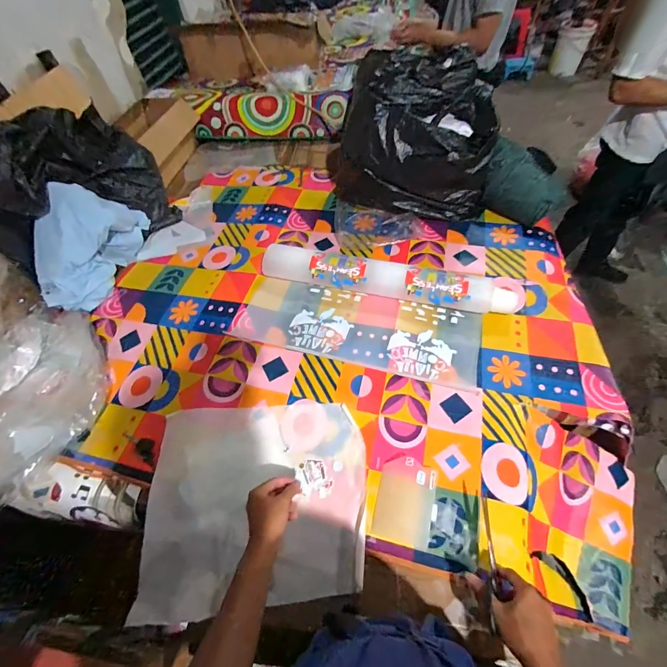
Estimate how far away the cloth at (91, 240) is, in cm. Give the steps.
Edge pixels: (76, 184), (76, 311)
True size: about 36.0 cm
Size in the image = 311 - 184 = 127 px
Focal length: about 340 px
Distance from the camera = focal length * true size / size in the image = 340 * 36.0 / 127 = 96.4 cm
